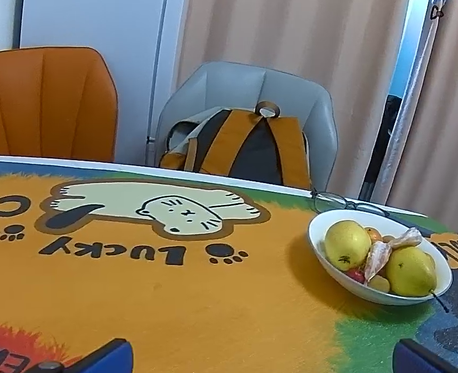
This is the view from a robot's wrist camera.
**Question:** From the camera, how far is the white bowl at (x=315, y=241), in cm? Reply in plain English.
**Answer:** From the viewpoint of this photo, the white bowl at (x=315, y=241) is 48.6 centimetres away.

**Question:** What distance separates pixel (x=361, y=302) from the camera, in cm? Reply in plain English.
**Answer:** The camera is separated from pixel (x=361, y=302) by 44.0 centimetres.

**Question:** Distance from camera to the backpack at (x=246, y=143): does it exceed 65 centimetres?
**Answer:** Yes

